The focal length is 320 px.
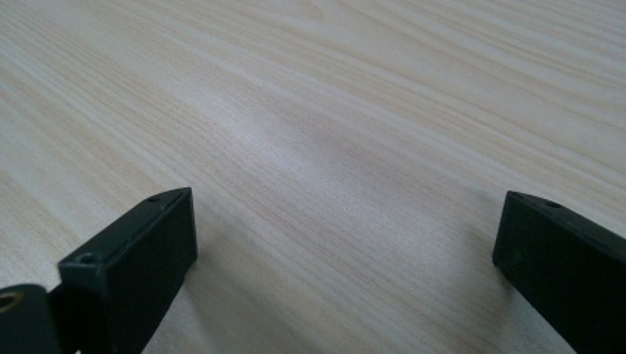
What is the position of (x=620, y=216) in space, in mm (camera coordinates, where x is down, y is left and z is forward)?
(13, -100, 104)

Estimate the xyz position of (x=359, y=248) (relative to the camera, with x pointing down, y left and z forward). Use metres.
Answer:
(0.022, -0.015, 0.100)

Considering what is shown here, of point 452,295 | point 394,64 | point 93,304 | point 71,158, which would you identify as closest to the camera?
point 93,304

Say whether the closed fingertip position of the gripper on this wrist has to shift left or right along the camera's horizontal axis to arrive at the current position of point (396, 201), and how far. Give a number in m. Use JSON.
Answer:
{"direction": "right", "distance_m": 0.019}

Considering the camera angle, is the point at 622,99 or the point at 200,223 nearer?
the point at 200,223

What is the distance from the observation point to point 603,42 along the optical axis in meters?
0.14

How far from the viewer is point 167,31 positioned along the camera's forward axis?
0.480 feet

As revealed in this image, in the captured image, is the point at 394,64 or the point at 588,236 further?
the point at 394,64

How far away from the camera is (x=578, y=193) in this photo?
10.8cm

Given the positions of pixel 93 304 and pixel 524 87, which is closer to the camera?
pixel 93 304

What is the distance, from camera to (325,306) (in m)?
0.09

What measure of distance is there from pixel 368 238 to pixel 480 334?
40 millimetres

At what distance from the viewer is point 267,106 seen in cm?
12.6

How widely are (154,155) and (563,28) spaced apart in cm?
18.4

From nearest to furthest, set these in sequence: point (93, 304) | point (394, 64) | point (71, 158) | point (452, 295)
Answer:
point (93, 304), point (452, 295), point (71, 158), point (394, 64)

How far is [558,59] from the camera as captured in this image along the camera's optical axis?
137 millimetres

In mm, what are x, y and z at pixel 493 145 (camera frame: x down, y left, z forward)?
(-12, -66, 117)

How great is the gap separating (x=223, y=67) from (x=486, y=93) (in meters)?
0.11

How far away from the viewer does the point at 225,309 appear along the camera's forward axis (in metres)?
0.09

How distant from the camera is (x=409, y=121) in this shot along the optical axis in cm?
12.2

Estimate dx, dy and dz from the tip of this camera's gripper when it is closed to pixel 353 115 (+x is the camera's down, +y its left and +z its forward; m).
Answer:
(-0.030, -0.007, 0.011)

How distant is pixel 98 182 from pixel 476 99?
0.14 meters

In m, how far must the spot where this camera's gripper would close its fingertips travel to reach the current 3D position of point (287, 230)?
0.02

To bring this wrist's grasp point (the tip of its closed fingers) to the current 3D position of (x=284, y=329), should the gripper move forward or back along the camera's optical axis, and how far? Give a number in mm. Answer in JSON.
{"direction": "back", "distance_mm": 23}

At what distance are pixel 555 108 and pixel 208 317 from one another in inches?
5.73

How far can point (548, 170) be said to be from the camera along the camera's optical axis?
11.2cm

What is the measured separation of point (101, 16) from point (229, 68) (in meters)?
0.07
